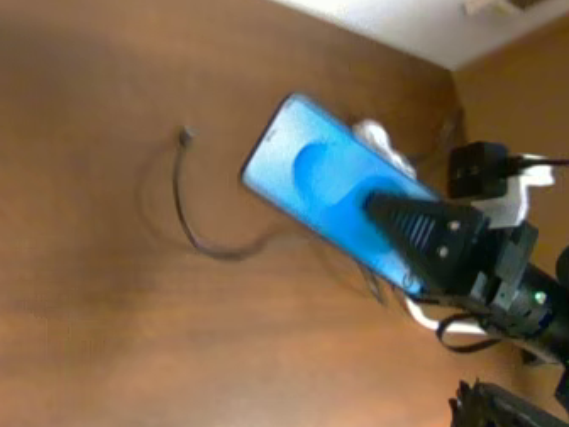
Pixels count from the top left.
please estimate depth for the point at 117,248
50.8 centimeters
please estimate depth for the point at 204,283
57.2 centimeters
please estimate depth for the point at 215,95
66.2 centimeters
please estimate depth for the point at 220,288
58.9 centimeters
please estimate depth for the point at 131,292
50.6 centimeters
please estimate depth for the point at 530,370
107.5 centimeters
